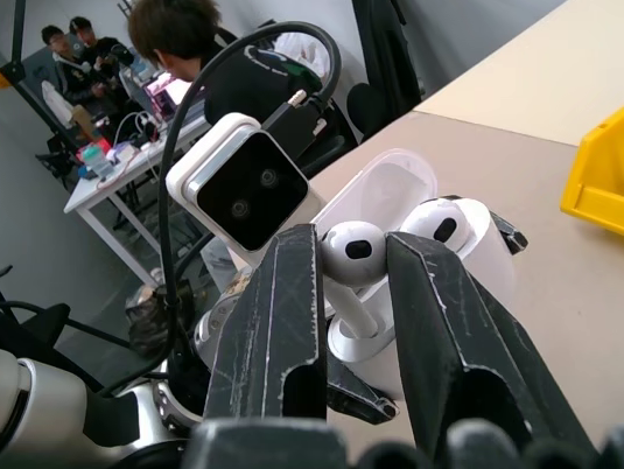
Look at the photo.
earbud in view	yes
